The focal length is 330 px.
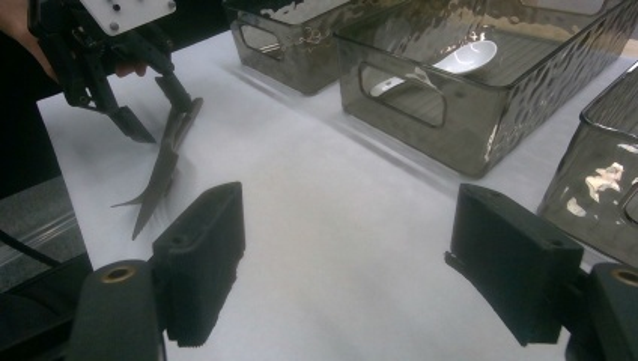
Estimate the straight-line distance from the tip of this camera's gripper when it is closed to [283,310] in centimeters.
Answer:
10.7

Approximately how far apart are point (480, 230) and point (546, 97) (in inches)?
8.51

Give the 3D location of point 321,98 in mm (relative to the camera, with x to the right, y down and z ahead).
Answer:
(3, -88, 350)

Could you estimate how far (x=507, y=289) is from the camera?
78 millimetres

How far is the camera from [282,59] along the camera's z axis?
13.77 inches

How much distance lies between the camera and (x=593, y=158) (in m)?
0.162

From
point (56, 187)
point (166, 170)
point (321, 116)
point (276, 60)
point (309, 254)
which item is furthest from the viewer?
point (56, 187)

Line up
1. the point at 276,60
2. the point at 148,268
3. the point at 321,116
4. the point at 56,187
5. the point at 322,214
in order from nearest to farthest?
the point at 148,268 < the point at 322,214 < the point at 321,116 < the point at 276,60 < the point at 56,187

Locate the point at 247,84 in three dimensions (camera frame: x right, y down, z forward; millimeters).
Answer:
(-85, -115, 393)

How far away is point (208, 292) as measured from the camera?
7.2cm

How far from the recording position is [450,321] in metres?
0.173

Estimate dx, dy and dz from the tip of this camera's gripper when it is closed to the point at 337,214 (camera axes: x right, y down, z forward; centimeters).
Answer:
(0.5, 1.8, 12.3)

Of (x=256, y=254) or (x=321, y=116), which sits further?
(x=321, y=116)

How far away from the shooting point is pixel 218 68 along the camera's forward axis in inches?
17.17

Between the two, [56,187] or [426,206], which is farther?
[56,187]

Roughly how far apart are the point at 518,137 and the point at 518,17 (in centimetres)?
23.4

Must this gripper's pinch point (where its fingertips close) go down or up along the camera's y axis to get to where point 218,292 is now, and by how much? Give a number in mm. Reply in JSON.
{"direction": "down", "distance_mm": 21}

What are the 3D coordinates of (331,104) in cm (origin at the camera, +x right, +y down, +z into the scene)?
(1.4, -7.9, 33.9)

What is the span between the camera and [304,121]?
324 millimetres

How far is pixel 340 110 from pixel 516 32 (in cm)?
25.5

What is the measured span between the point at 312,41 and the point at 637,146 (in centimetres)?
26.0

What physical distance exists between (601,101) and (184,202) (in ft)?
0.915

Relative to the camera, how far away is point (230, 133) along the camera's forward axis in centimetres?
32.6

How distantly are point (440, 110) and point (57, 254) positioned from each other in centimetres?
127.4

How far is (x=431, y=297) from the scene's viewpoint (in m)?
0.184

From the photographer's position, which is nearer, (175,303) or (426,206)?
(175,303)

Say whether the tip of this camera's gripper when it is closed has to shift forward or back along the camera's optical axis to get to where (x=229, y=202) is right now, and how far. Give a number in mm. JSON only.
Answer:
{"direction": "back", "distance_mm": 27}
